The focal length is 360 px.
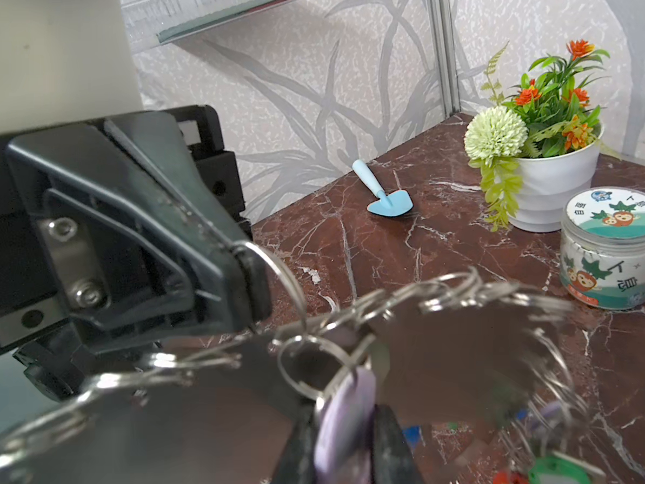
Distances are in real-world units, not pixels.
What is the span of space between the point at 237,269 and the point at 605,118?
2.276ft

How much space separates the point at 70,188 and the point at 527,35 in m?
0.734

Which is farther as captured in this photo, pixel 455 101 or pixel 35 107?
pixel 455 101

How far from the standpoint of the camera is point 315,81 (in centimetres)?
72.5

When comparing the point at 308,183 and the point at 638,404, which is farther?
the point at 308,183

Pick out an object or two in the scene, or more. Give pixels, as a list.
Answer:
- blurred plate (172,435)

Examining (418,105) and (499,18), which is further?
(418,105)

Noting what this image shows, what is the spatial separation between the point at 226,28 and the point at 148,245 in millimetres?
656

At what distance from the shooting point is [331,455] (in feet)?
0.255

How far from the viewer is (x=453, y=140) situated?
715 mm

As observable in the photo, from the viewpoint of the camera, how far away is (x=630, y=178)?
1.578 ft

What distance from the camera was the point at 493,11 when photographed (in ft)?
2.084

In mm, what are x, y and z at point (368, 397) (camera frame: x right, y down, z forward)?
(11, 34, 88)

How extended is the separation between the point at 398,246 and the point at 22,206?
47.2 cm

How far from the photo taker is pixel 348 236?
597 millimetres

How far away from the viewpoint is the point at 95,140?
0.107 meters

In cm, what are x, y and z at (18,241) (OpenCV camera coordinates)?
(-9.1, -0.1, 11.5)

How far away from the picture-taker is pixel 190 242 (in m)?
0.080
